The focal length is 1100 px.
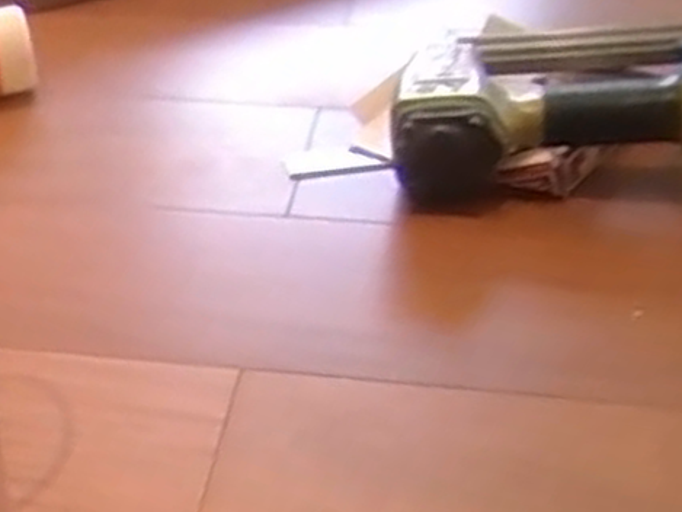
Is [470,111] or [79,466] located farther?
[470,111]

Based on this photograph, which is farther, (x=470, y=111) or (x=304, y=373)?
(x=470, y=111)

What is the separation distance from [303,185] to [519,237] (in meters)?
0.143

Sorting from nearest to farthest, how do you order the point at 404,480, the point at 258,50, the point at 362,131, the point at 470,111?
the point at 404,480 → the point at 470,111 → the point at 362,131 → the point at 258,50

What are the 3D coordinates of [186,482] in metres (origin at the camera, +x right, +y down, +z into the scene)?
(-0.069, 0.101, 0.484)

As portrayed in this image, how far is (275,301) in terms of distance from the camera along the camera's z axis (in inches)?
23.21

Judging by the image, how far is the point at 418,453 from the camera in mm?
501

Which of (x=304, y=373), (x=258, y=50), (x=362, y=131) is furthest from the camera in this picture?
(x=258, y=50)

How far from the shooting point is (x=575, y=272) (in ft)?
2.012

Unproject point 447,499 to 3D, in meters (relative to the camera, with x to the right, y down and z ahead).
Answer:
(0.046, 0.106, 0.476)

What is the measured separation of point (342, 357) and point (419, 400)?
0.048 meters

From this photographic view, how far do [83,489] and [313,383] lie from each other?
12.4 centimetres

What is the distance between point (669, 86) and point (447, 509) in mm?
313

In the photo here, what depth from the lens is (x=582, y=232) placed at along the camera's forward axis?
0.645 m

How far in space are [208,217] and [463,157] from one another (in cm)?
15.6

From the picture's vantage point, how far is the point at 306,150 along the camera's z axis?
0.719m

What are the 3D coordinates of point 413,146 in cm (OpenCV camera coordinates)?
(4.2, -6.4, 65.9)

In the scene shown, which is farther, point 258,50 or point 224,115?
point 258,50

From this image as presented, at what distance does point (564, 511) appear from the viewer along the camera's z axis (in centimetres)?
47.0

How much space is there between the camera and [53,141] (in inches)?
29.76

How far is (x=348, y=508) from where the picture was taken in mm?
474

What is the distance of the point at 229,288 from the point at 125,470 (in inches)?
5.56

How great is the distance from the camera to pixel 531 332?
0.569 metres
